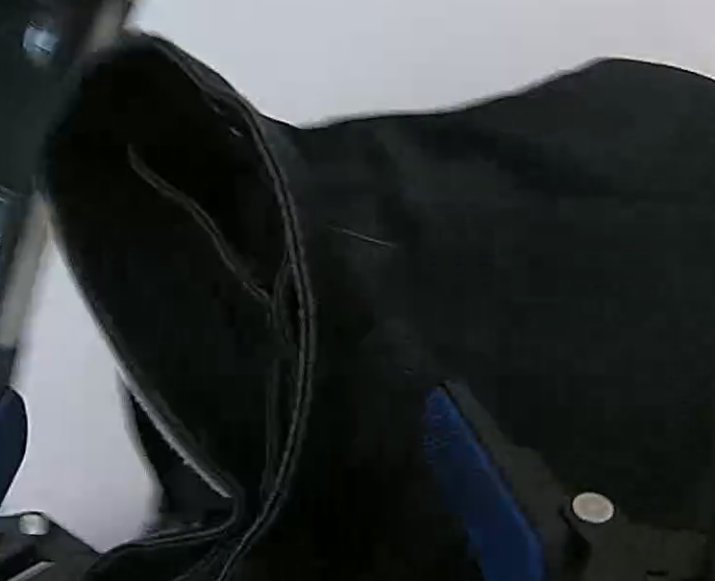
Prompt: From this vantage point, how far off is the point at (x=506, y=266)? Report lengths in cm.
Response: 20.0 cm

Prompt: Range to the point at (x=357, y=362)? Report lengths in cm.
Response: 20.4 cm

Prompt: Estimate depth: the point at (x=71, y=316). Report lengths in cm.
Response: 30.7 cm

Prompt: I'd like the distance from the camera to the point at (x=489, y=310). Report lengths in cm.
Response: 19.9 cm

